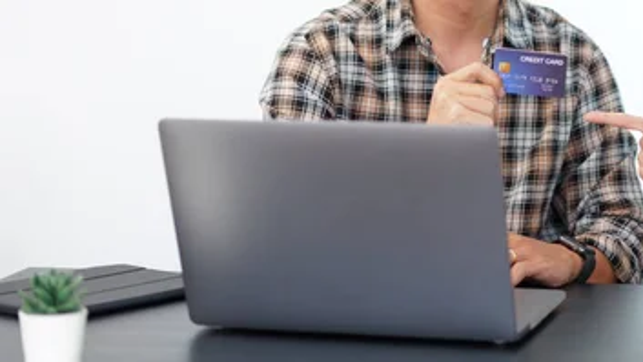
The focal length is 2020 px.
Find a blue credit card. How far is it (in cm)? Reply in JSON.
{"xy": [530, 71], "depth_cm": 246.9}
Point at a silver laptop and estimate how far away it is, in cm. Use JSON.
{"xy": [347, 230], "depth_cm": 196.7}
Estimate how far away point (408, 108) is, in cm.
274.5
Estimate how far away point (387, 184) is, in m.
1.938
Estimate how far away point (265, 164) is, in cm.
196.4
